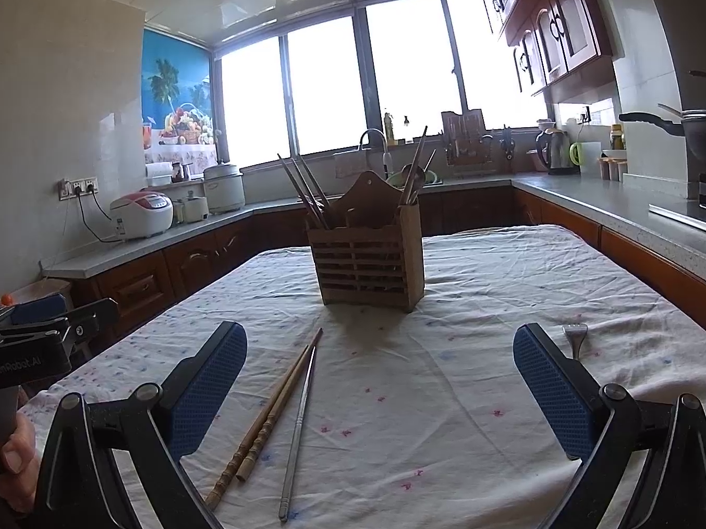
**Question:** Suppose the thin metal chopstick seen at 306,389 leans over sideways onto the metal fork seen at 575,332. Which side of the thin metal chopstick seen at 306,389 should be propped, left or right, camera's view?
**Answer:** right

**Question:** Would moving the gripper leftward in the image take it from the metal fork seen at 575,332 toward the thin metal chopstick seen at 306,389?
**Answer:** yes

